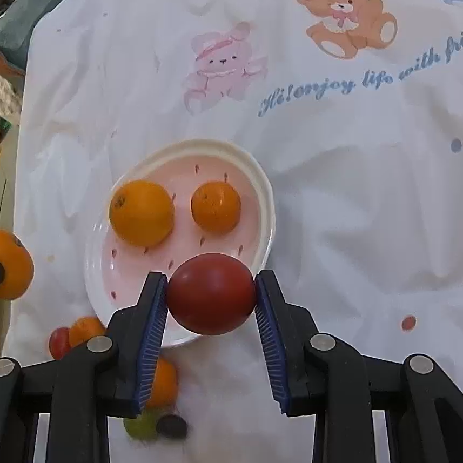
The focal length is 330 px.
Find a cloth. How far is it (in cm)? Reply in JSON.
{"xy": [456, 158], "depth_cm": 19.3}
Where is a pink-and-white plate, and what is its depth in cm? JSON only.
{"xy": [117, 267], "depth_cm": 31.9}
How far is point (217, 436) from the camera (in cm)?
19.2
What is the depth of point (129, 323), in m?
0.09
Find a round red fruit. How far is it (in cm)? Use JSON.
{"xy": [210, 292], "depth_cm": 10.8}
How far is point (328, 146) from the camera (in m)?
0.25
